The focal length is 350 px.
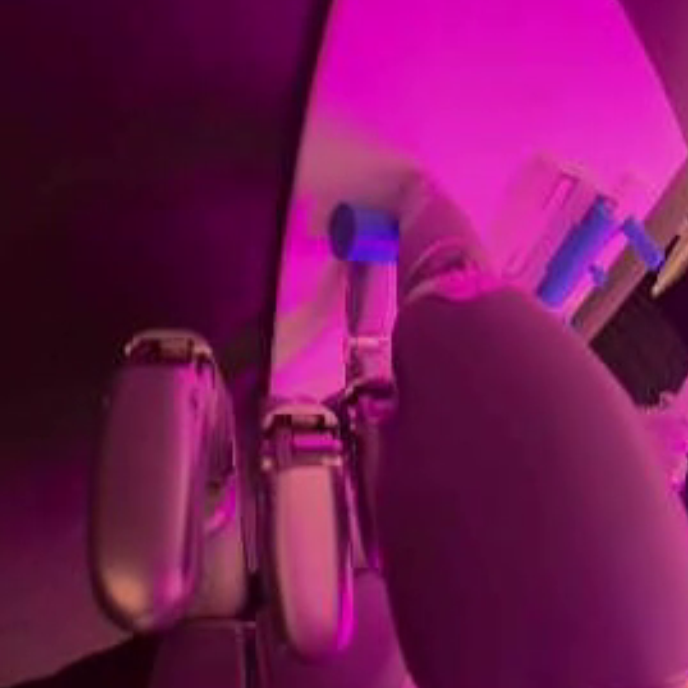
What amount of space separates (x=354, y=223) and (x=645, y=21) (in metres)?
0.163

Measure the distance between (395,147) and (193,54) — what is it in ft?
0.202

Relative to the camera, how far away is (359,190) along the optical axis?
106mm

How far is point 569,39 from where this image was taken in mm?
91

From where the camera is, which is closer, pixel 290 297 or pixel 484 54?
pixel 484 54

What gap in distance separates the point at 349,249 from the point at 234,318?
46mm

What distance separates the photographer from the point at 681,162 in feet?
0.731

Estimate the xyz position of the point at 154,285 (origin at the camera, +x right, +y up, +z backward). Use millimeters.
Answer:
(-57, 14, -97)

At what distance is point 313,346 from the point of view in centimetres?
14.7

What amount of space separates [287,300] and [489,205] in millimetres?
93

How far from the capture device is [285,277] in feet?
0.380

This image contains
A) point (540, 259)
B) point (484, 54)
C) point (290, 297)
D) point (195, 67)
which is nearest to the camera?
point (195, 67)

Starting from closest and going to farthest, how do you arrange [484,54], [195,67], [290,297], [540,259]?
[195,67], [484,54], [290,297], [540,259]

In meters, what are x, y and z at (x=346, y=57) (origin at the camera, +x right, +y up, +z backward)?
(-0.002, 0.057, -0.076)

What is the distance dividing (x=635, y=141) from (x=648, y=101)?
0.029 metres

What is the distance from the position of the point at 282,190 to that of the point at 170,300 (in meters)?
0.044

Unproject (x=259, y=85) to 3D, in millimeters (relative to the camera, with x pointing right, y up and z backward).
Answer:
(-23, 49, -75)

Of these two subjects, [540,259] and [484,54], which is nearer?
[484,54]

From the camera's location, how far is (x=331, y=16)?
68 mm

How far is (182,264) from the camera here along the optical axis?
0.321ft

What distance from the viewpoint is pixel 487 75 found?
0.093 meters

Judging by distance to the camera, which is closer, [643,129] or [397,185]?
[397,185]

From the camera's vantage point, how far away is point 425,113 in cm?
9.6
